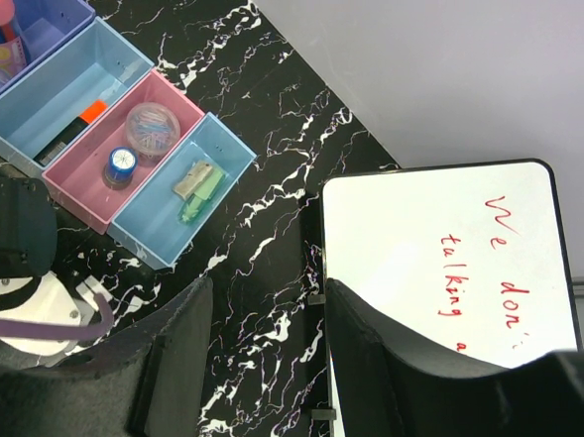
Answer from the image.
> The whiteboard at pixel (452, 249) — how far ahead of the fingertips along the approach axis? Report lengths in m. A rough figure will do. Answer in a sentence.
The axial distance from the jaws to the whiteboard at pixel (452, 249) is 0.23 m.
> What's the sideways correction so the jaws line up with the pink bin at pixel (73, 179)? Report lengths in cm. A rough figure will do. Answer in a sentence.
Lining my fingers up with the pink bin at pixel (73, 179) takes a sideways move of 22 cm to the left.
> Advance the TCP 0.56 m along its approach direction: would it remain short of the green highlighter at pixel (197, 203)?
Nope
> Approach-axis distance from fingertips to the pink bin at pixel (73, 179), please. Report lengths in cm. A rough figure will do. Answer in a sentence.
Moving straight along its axis, the tool tip reaches the level of the pink bin at pixel (73, 179) after 25 cm.
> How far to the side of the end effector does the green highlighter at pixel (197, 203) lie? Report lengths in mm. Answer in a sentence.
The lateral offset of the green highlighter at pixel (197, 203) from the gripper fingertips is 87 mm to the left.
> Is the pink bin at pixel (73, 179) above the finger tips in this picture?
Yep.
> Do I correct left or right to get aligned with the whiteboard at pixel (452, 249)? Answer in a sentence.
The whiteboard at pixel (452, 249) lies to the gripper's right.
